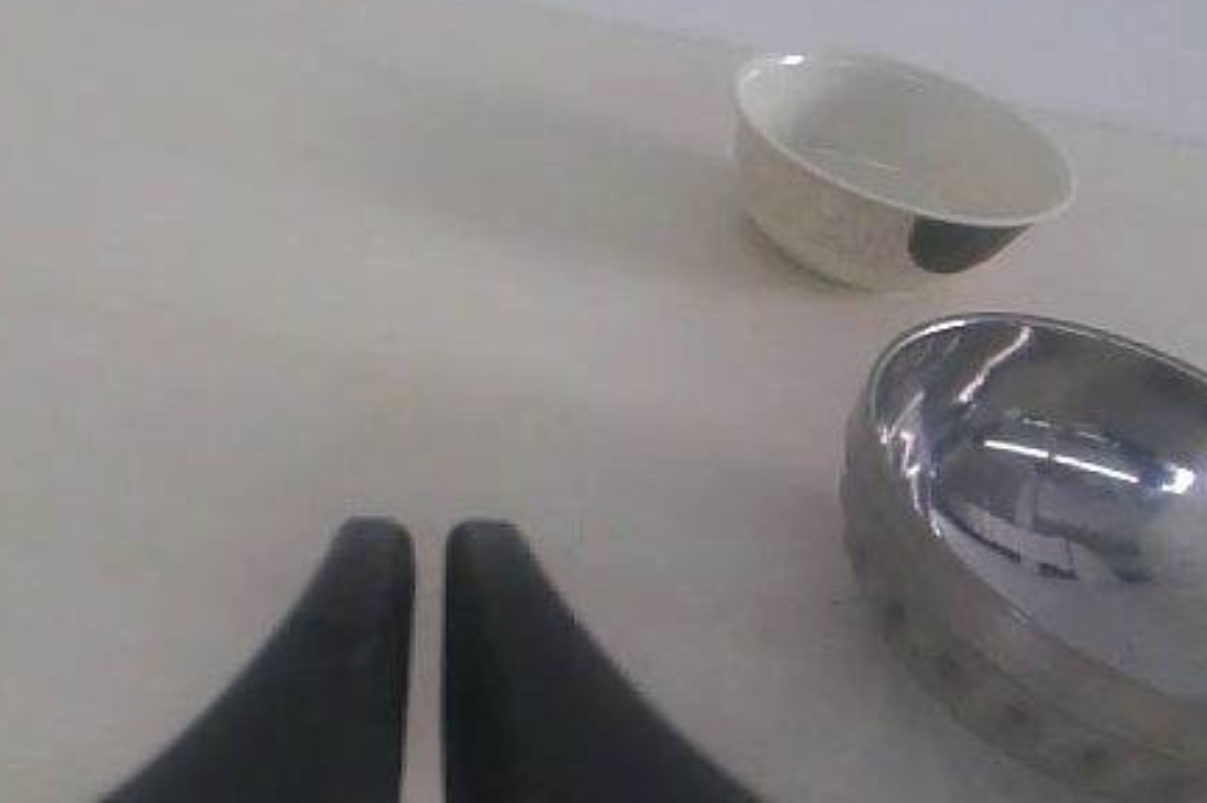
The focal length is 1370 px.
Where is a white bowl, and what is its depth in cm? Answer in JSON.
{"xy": [915, 165], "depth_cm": 53.9}
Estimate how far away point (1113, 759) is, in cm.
30.0
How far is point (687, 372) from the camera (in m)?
0.439
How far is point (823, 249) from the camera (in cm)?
47.1
